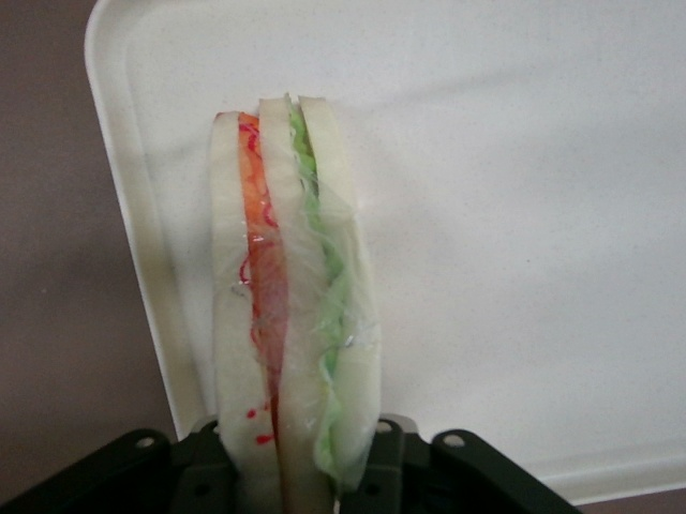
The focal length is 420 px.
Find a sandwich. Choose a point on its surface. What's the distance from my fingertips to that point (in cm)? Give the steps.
Where the fingertips would meet: pixel (315, 395), depth ≈ 16.3 cm
Sandwich: pixel (291, 310), depth ≈ 11.0 cm
Forward = object depth - fingertip depth = 11.0 - 16.3 = -5.3 cm
Right of the fingertips ≈ -0.2 cm
Down from the fingertips ≈ -4.0 cm
Total distance = √(forward² + right² + down²) = √((-5.3)² + (-0.2)² + (-4.0)²) = 6.6 cm
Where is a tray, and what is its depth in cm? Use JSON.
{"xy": [515, 215], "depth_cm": 19.3}
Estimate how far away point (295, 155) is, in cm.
13.7
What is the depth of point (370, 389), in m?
0.11
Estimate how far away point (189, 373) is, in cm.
19.9
